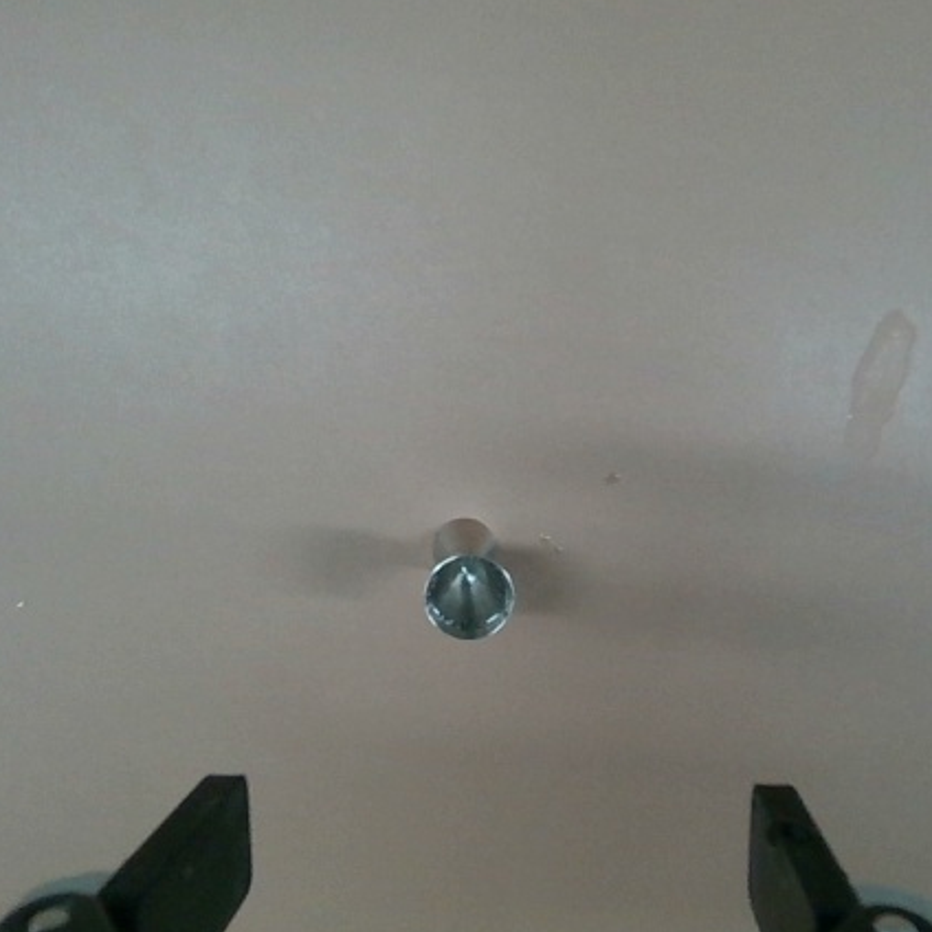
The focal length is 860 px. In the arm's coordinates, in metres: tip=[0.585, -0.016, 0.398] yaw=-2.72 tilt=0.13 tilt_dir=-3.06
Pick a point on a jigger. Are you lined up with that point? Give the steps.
Jigger: at (464, 587)
Going straight down, the gripper lands at: (461, 516)
Error right in the picture ≈ 0.000 m
Error up in the picture ≈ -0.025 m
Picture right, in the arm's axes = (cos(yaw), sin(yaw)) = (cos(-2.72), sin(-2.72)) = (-0.912, -0.409)
Picture up, in the arm's axes = (-sin(yaw), cos(yaw)) = (0.409, -0.912)
Move = error right × picture right + error up × picture up = 0.000 × (-0.912, -0.409) + (-0.025) × (0.409, -0.912) = (-0.010, 0.023) m
Goal = tip + move = (0.585, -0.016) + (-0.010, 0.023) = (0.575, 0.007) m
Length of the move = √((-0.010)² + 0.023²) = 0.025 m
Lined up (within 0.02 m)? 0.025 ≥ 0.02, so no
